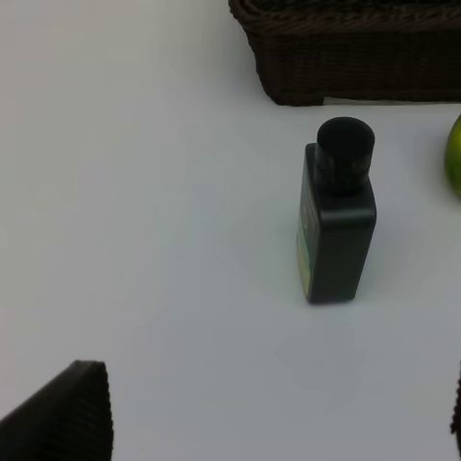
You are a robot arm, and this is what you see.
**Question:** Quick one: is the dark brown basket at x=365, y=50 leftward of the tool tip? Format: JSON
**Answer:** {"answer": false}

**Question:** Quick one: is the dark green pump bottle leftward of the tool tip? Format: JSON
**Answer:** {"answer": false}

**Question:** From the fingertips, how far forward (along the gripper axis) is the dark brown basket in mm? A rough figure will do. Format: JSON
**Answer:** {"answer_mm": 389}

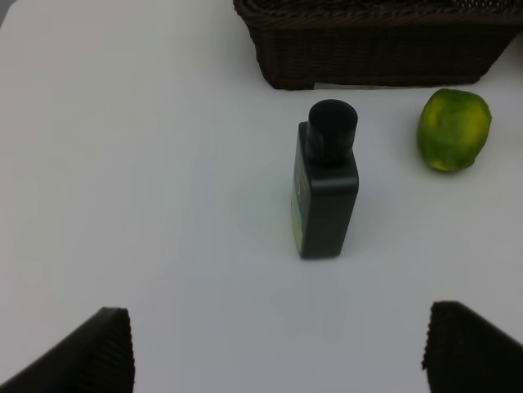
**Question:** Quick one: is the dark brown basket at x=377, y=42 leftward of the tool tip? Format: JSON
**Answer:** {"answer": false}

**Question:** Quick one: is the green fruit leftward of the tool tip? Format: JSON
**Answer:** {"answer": false}

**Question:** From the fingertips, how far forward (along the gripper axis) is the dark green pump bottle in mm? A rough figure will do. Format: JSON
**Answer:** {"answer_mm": 213}

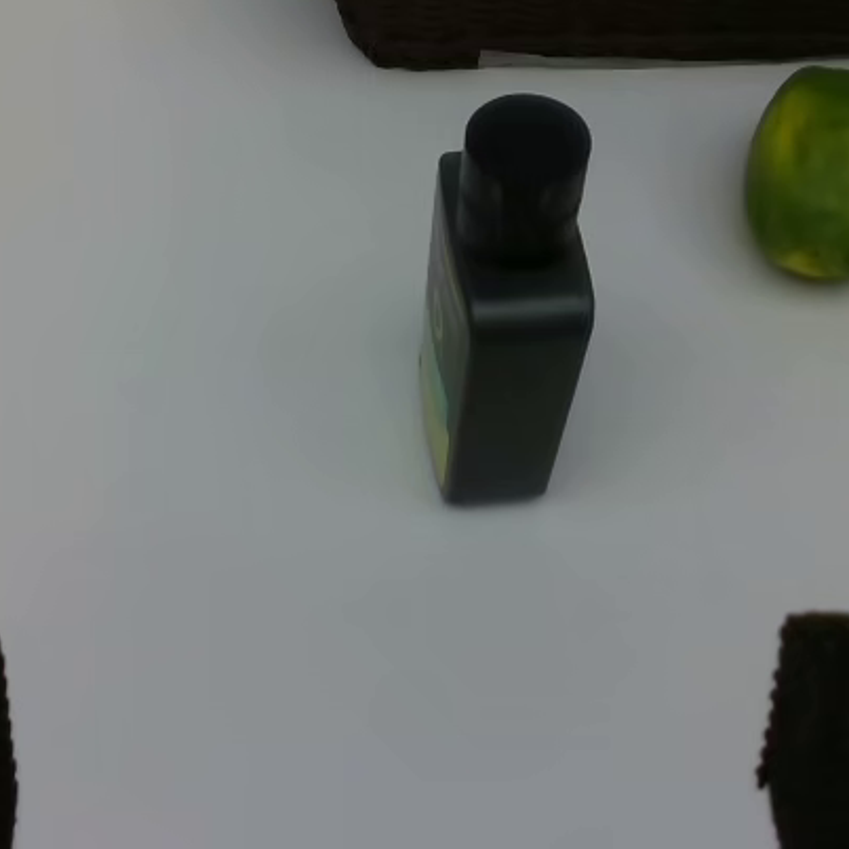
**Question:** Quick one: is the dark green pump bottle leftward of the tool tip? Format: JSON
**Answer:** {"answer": false}

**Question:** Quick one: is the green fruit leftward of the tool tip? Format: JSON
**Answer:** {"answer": false}

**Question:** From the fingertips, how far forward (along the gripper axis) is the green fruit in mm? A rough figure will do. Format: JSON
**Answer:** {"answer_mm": 324}

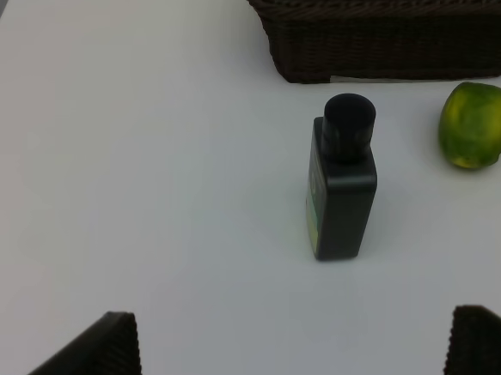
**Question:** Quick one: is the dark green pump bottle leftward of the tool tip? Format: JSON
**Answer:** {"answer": false}

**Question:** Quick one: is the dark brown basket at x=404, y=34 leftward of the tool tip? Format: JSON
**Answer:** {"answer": false}

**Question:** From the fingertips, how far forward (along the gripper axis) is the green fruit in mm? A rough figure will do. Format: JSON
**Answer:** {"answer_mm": 325}

